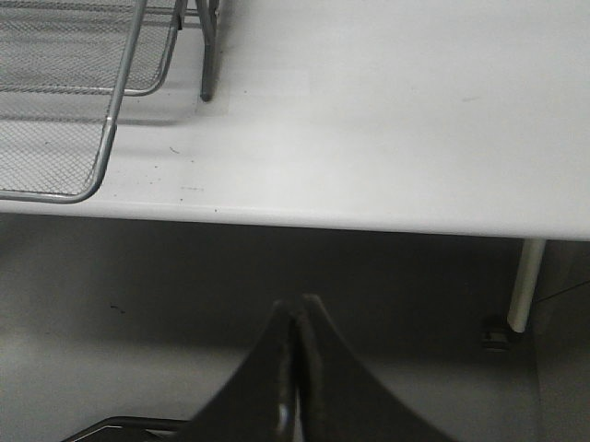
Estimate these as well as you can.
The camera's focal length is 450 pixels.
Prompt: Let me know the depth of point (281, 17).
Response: 45.7 centimetres

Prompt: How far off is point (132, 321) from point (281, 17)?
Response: 85.1 centimetres

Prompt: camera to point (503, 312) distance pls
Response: 103.4 centimetres

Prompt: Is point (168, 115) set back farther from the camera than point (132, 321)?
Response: no

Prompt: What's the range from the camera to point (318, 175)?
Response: 39.3 centimetres

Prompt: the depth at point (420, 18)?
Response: 44.8 centimetres

